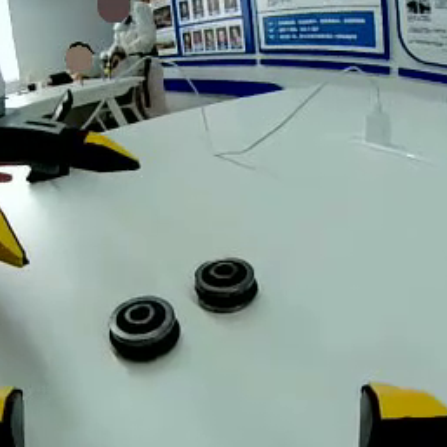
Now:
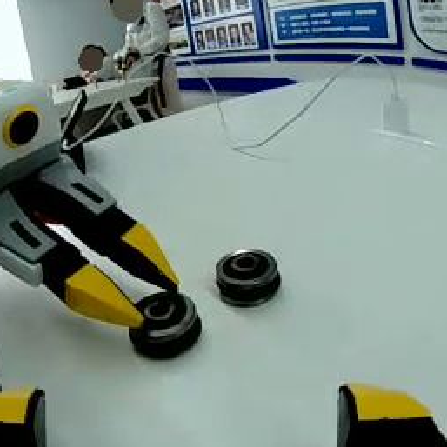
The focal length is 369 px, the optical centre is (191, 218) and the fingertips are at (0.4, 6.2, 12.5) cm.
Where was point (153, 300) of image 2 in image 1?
[133, 304]
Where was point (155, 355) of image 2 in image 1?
[134, 358]
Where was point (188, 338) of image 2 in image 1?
[167, 342]
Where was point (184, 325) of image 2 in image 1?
[163, 330]
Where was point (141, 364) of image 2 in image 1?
[120, 366]
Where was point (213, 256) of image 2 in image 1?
[191, 263]
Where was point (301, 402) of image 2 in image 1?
[282, 407]
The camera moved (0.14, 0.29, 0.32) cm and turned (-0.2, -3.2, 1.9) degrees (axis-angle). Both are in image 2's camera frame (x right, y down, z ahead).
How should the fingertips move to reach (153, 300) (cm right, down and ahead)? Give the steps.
Match in image 1: (133, 304)
Lens distortion: small
Without the rotation = (133, 304) rotated by (0.2, 3.2, -1.9) degrees = (157, 304)
Parallax in x = 157 - 153 = 4 px, too small to triangulate
Estimated depth ≈ 22.2 cm
Right of the camera = (x - centre x) × depth / focal length = (153 - 191) × 22.2 / 369 = -2.3 cm
Down from the camera = (y - centre y) × depth / focal length = (300 - 218) × 22.2 / 369 = 4.9 cm
Offset = (right, down, depth) - fingertips = (-2.3, 4.9, 22.2) - (0.4, 6.2, 12.5) = (-2.7, -1.3, 9.7) cm
Between the fingers? no
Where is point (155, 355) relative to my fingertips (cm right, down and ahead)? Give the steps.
Match in image 1: (134, 358)
Lens distortion: too large to triangulate
Estimated depth ≈ 20.3 cm
Right of the camera ≈ -2.1 cm
Down from the camera ≈ 7.9 cm
Offset = (right, down, depth) - fingertips = (-2.1, 7.9, 20.3) - (0.4, 6.2, 12.5) = (-2.5, 1.7, 7.8) cm
Between the fingers? no
